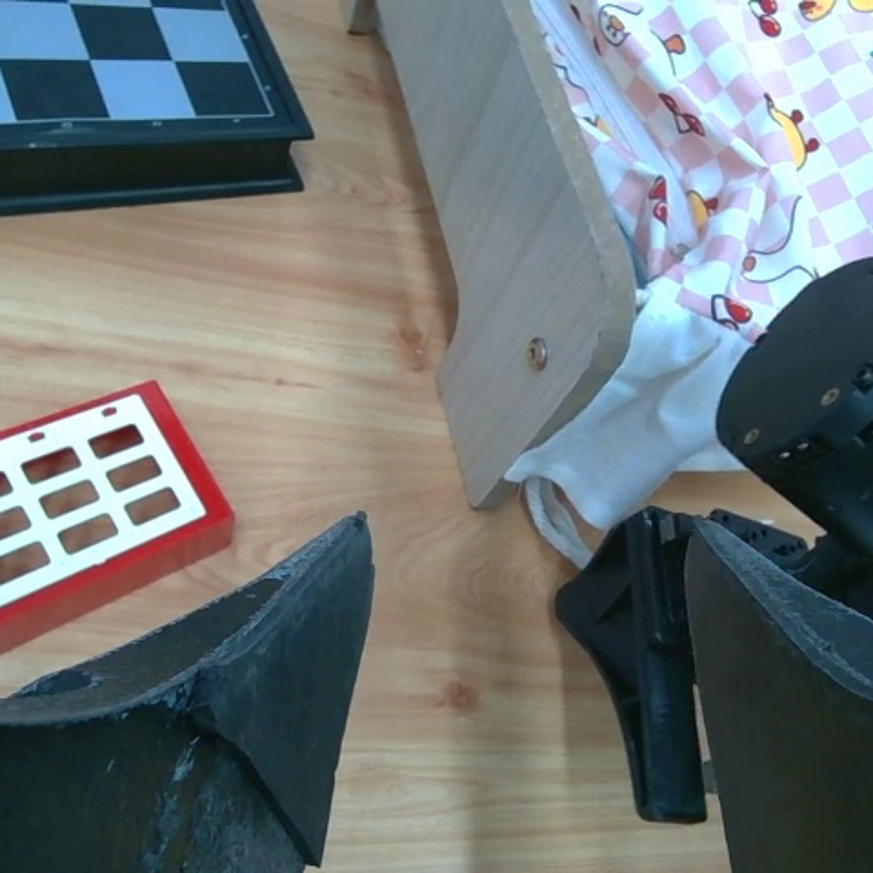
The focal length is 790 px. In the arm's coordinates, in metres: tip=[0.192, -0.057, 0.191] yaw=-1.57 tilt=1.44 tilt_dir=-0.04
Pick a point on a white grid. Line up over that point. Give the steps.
White grid: at (10, 453)
Spot straight below the gripper: (352, 724)
Gap right in the picture ~ -0.132 m
Gap up in the picture ~ 0.070 m
Picture right, in the arm's axes = (cos(yaw), sin(yaw)) = (cos(-1.57), sin(-1.57)) = (0.001, -1.000)
Picture up, in the arm's axes = (-sin(yaw), cos(yaw)) = (1.000, 0.001)
Move = gap right * picture right + gap up * picture up = -0.132 * (0.001, -1.000) + 0.070 * (1.000, 0.001) = (0.070, 0.132) m
Target = tip + move = (0.192, -0.057) + (0.070, 0.132) = (0.262, 0.075) m
Length of the move = sqrt(0.070**2 + 0.132**2) = 0.149 m
Lined up already (within 0.02 m)? 0.149 >= 0.02, so no
